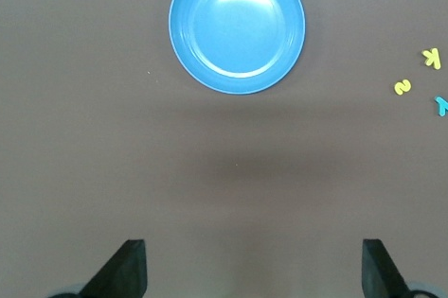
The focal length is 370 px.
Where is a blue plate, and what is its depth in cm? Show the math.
Pixel: (236, 19)
Edge pixels: (170, 25), (304, 25)
Span in the image = 304 - 170 = 134 px
True span ≈ 19.5 cm
Distance from the camera = focal length · true span / span in the image = 370 · 19.5 / 134 = 53.8 cm
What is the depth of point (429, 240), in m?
0.634
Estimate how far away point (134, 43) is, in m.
0.560
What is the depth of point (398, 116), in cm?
58.5
